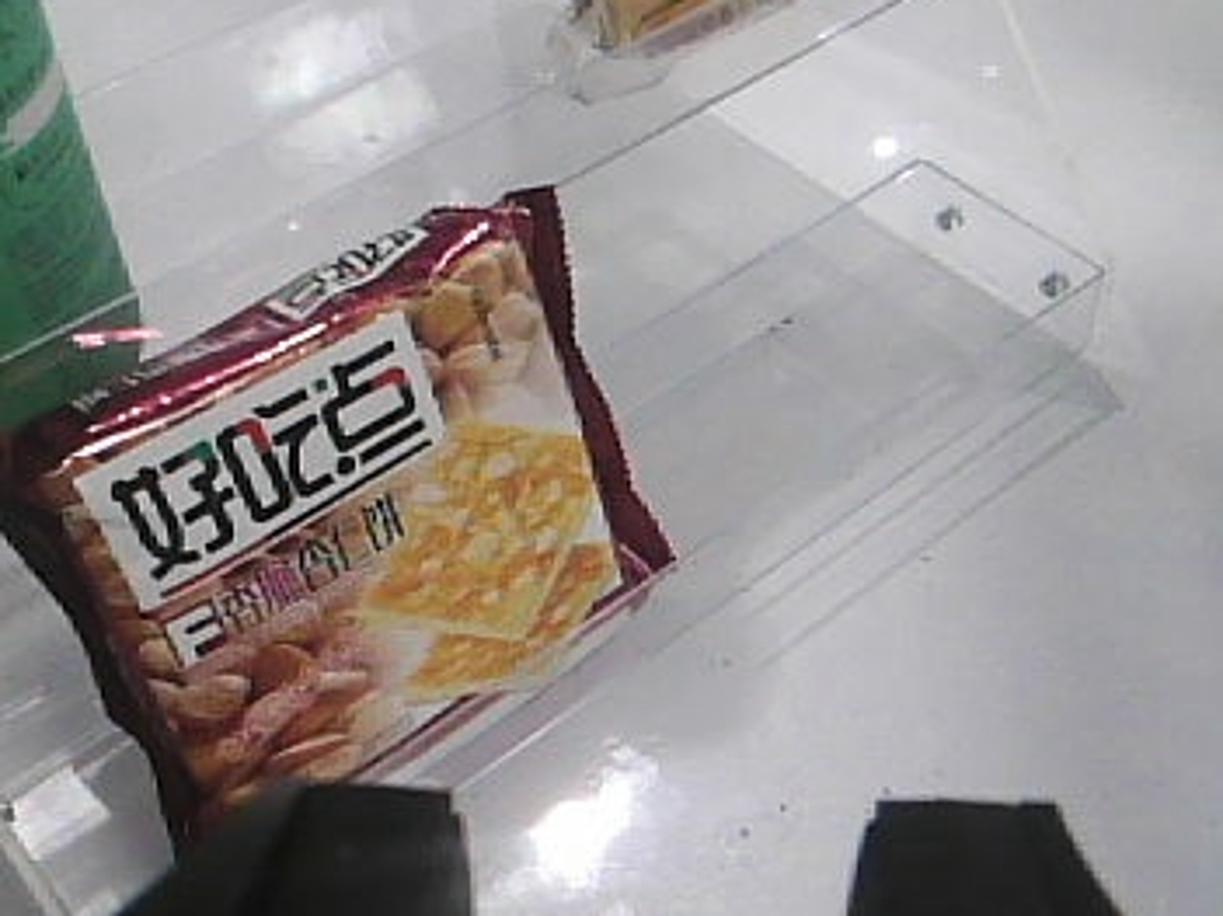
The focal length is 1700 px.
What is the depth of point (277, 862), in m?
0.105
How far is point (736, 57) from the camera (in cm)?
47.6
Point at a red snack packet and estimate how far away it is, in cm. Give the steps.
Pixel: (346, 520)
Opposite edges: (91, 658), (594, 387)
Size in the image = sqrt((594 - 91)^2 + (658 - 387)^2) = 571 px
Physical size: about 13.7 cm
Distance = focal length * physical size / size in the image = 1700 * 13.7 / 571 = 40.8 cm
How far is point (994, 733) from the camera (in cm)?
44.9
